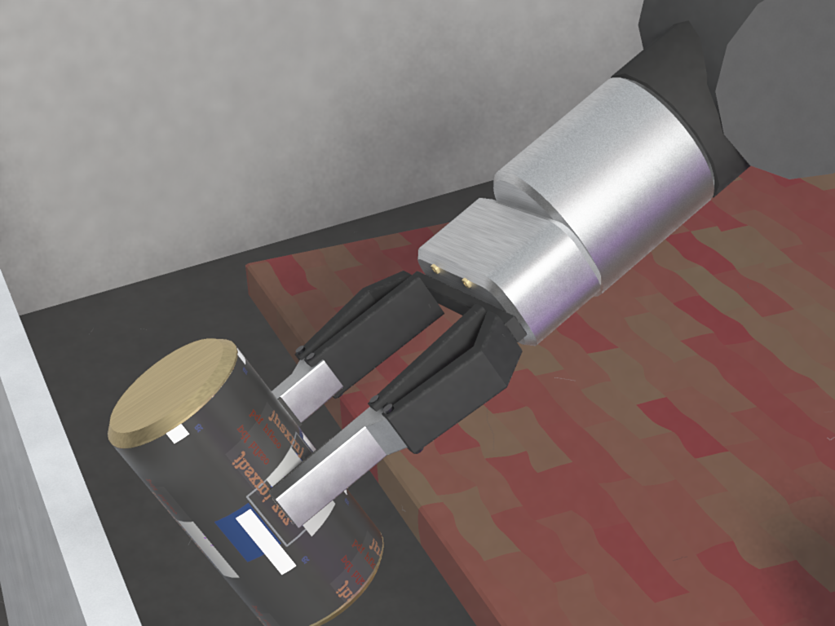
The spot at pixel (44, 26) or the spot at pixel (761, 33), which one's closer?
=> The spot at pixel (761, 33)
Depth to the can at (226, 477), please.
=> 0.72 m
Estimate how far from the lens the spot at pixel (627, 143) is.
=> 0.76 m
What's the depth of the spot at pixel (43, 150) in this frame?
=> 3.19 m
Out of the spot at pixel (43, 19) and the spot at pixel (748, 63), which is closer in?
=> The spot at pixel (748, 63)
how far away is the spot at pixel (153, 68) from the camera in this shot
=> 3.25 m
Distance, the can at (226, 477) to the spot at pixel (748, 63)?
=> 0.29 m
